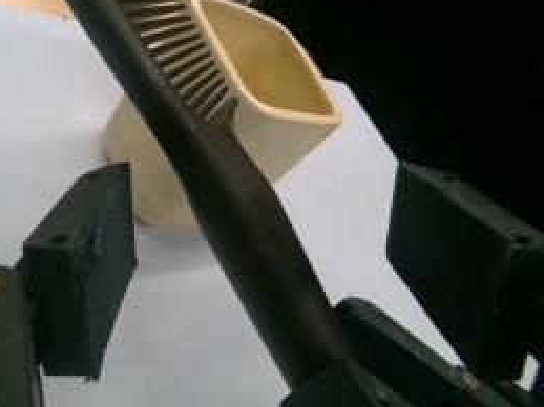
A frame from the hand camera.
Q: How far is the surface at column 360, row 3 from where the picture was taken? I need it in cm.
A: Around 134.2 centimetres.
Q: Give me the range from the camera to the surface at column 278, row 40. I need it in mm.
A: Around 275 millimetres.
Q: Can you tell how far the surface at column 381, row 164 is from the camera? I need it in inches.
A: Roughly 21.6 inches from the viewpoint.
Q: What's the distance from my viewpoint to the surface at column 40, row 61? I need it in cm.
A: Estimated at 28.3 centimetres.
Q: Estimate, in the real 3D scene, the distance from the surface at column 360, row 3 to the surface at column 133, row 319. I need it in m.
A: Roughly 1.325 metres.
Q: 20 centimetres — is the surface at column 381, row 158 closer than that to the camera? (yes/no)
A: No
